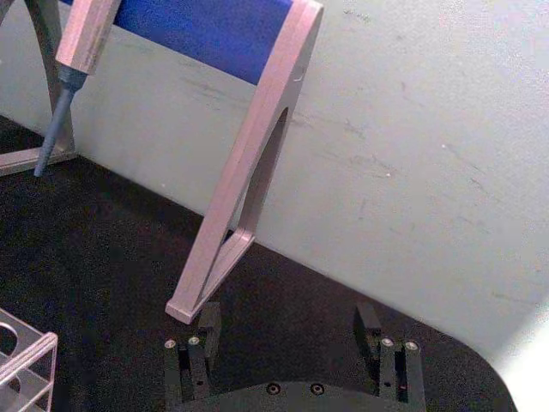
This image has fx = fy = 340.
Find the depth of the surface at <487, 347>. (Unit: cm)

Close to 42 centimetres.

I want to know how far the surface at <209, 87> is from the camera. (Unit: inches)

It's roughly 16 inches from the lens.

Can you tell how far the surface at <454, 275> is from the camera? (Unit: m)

Around 0.40 metres.

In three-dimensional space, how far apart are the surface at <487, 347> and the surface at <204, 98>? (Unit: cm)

Straight line: 47 centimetres.

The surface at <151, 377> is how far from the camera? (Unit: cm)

About 25 centimetres.

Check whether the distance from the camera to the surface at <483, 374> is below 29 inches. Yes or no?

yes

